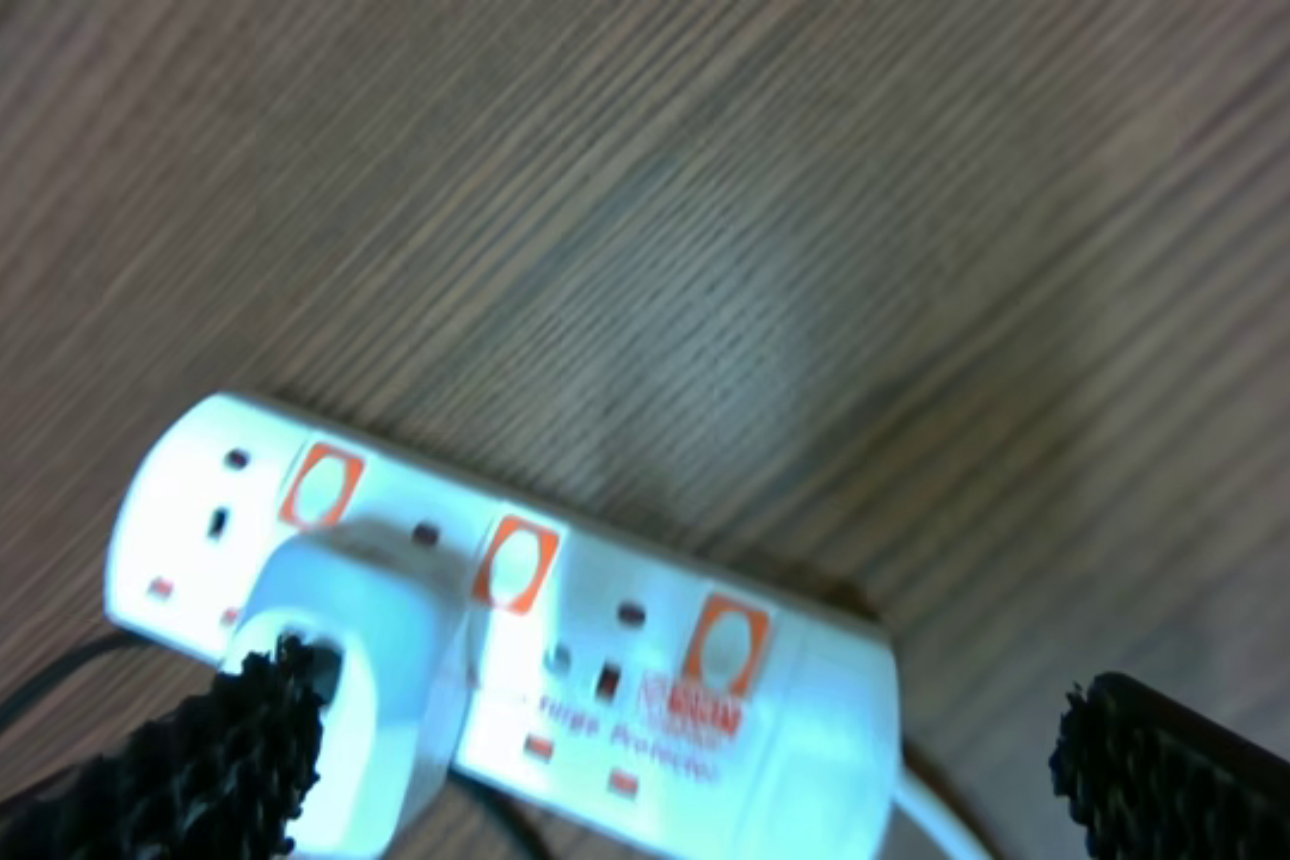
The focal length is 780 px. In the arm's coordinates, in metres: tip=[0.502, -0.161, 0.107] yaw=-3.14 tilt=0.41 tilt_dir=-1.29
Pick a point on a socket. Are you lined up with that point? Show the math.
Socket: pixel (684, 696)
Spot straight below the gripper: (758, 548)
Error right in the image ≈ -0.015 m
Error up in the image ≈ -0.030 m
Image right, in the arm's axes = (cos(yaw), sin(yaw)) = (cos(-3.14), sin(-3.14)) = (-1.000, -0.002)
Image up, in the arm's axes = (-sin(yaw), cos(yaw)) = (0.002, -1.000)
Move = error right * image right + error up * image up = -0.015 * (-1.000, -0.002) + (-0.030) * (0.002, -1.000) = (0.015, 0.030) m
New position = tip + move = (0.502, -0.161) + (0.015, 0.030) = (0.517, -0.131) m
Length of the move = sqrt(0.015^2 + 0.030^2) = 0.034 m
Lined up (within 0.02 m)? 0.034 >= 0.02, so no
